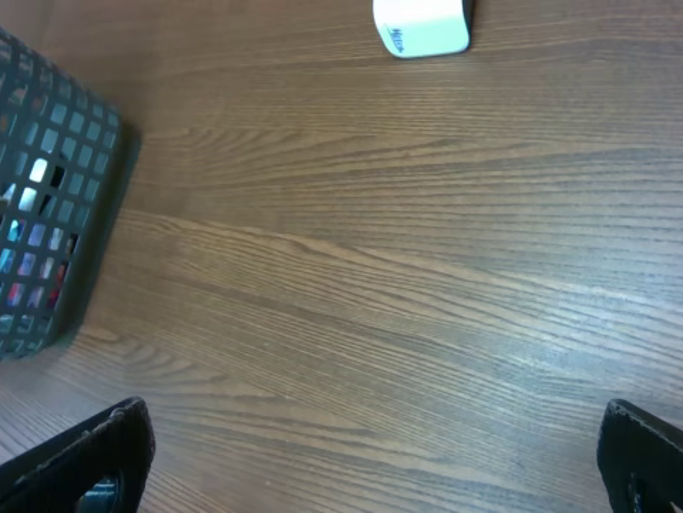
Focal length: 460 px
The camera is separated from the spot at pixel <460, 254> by 412mm.
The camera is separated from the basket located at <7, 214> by 534mm.
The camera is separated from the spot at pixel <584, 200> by 370mm.
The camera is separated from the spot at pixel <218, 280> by 546mm.
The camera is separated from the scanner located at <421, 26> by 434mm.
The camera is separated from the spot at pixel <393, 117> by 480mm.
